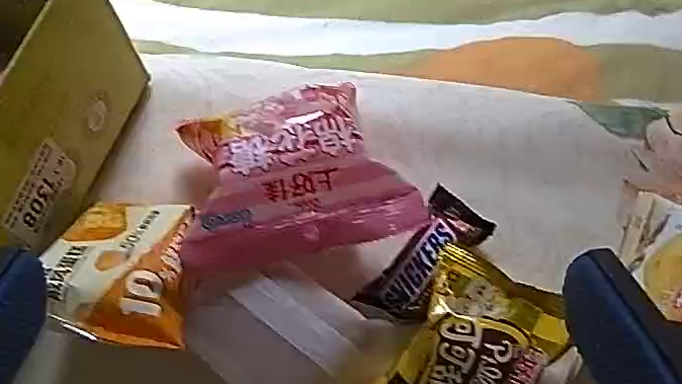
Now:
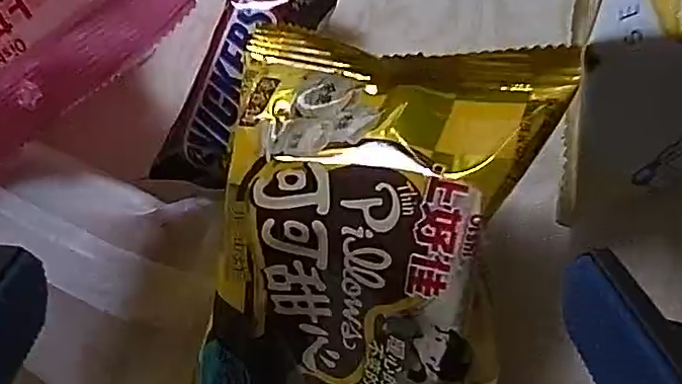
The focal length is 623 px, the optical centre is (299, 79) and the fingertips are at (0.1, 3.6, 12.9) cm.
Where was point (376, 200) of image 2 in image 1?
[501, 347]
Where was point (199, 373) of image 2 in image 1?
out of view
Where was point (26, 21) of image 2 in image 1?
[326, 191]
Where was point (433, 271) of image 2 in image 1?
out of view
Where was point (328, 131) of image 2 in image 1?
[482, 309]
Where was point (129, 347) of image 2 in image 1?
out of view
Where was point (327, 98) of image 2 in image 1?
[481, 293]
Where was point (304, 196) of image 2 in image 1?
[467, 336]
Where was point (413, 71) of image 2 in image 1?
[525, 292]
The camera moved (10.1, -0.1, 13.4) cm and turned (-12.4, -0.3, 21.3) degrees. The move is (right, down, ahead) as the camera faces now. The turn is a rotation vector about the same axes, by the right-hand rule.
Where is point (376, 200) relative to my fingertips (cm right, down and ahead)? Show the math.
Match in image 1: (501, 347)
Lens distortion: too large to triangulate
Depth by eye: about 12.6 cm
Right of the camera = (x - centre x) * depth / focal length = (376 - 299) * 12.6 / 623 = 1.6 cm
Down from the camera = (y - centre y) * depth / focal length = (200 - 79) * 12.6 / 623 = 2.4 cm
From the fingertips = (right, down, depth) - fingertips = (1.6, 2.4, 12.6) - (0.1, 3.6, 12.9) = (1.5, -1.2, -0.3) cm
Is that point where the fingertips would close? maybe
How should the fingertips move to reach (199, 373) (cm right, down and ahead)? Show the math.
Match in image 1: out of view, so can't triangulate
Depth by eye: about 15.1 cm
Right of the camera: about -2.6 cm
Down from the camera: about 7.8 cm
From the fingertips = (right, down, depth) - fingertips = (-2.6, 7.8, 15.1) - (0.1, 3.6, 12.9) = (-2.7, 4.2, 2.2) cm
Is that point where the fingertips would close? no
